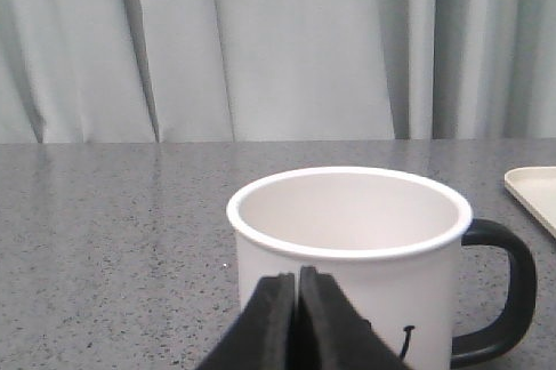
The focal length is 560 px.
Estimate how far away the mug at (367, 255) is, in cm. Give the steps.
Real size: about 13.7 cm
Opposite edges: (230, 198), (529, 324)
Size in pixels = sqrt((529 - 230)^2 + (324 - 198)^2) = 324 px
Distance from the camera = focal length * real size / size in pixels = 560 * 13.7 / 324 = 23.7 cm
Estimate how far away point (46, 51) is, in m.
0.623
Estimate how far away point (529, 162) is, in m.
0.555
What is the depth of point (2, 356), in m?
0.273
